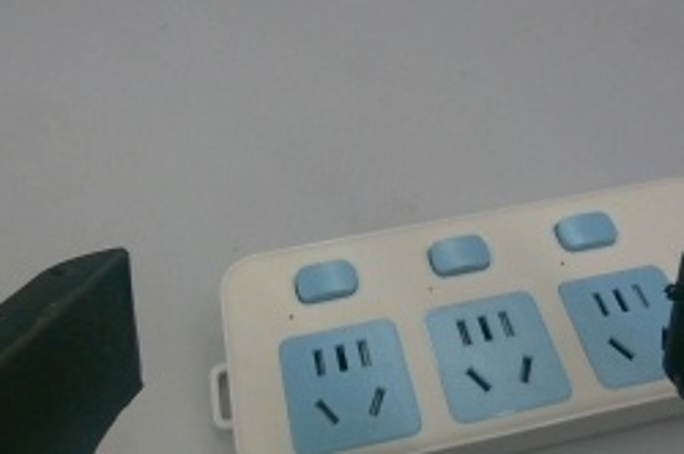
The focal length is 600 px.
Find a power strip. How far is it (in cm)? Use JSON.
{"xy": [444, 343], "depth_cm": 16.9}
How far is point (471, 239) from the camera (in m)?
0.19
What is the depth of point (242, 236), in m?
0.23
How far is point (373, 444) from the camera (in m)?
0.15
